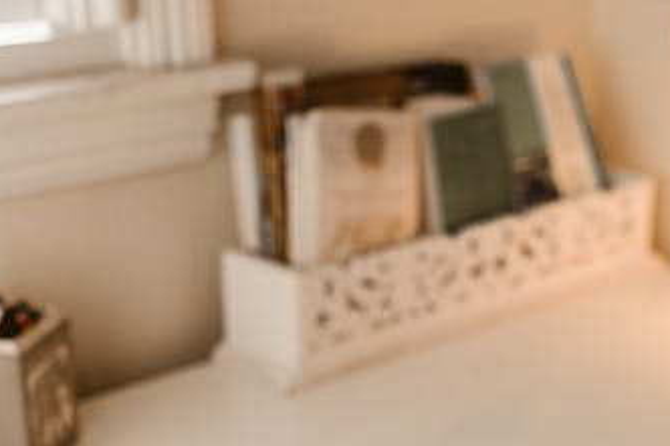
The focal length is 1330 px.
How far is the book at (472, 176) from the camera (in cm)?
172.2
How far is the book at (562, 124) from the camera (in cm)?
188.1
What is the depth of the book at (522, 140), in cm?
182.9
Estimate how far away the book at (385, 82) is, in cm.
168.4
